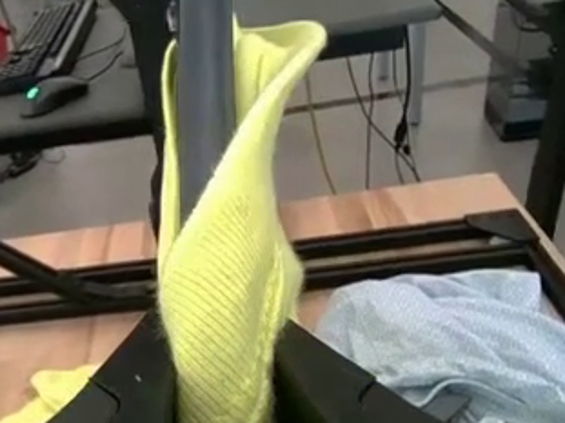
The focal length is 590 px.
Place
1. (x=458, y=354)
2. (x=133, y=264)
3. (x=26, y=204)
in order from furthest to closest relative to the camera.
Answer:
(x=26, y=204) > (x=133, y=264) > (x=458, y=354)

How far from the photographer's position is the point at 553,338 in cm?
59.6

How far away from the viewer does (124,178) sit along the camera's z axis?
97.47 inches

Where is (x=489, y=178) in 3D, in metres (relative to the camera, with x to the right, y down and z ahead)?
(0.271, -0.043, 0.870)

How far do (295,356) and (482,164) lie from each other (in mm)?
2393

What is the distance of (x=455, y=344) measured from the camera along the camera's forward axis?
1.931 ft

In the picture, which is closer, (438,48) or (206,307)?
(206,307)

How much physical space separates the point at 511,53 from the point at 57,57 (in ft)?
6.305

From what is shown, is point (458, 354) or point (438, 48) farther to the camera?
point (438, 48)

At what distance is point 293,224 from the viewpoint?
0.815m

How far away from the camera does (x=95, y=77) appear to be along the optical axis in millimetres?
1021

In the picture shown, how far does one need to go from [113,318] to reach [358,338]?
28.9cm

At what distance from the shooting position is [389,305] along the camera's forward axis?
24.76 inches

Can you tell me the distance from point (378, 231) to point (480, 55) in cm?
258.8

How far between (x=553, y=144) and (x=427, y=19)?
0.367 m

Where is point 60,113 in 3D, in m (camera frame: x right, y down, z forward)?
(-0.362, -0.163, 0.924)

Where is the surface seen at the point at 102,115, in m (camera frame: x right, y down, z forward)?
(-0.284, -0.154, 0.905)

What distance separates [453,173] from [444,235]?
1631mm

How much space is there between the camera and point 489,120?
2.610m

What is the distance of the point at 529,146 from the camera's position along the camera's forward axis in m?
2.428

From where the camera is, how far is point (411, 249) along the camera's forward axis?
0.750 m

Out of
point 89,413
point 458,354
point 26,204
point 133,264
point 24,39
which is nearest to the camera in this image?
point 89,413

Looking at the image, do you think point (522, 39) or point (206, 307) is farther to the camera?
point (522, 39)
